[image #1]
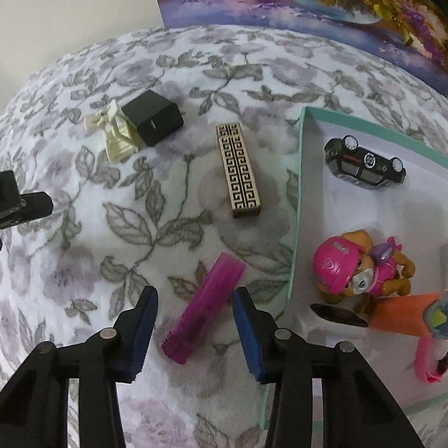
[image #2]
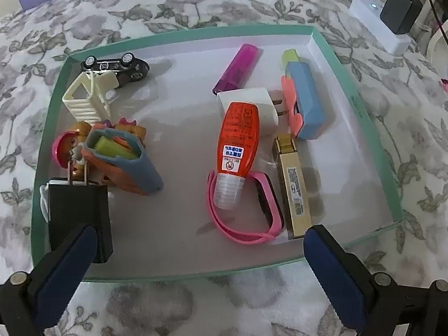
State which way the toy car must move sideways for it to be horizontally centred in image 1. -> left
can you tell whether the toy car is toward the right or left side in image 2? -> left
